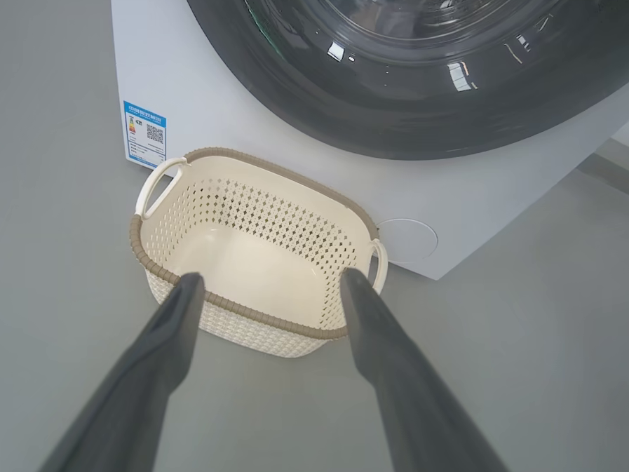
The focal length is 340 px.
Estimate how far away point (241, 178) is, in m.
0.493
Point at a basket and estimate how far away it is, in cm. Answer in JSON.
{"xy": [245, 224], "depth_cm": 54.4}
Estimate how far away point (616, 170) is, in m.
1.118
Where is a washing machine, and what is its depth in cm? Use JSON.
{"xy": [430, 88], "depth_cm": 34.7}
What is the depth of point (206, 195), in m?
0.504
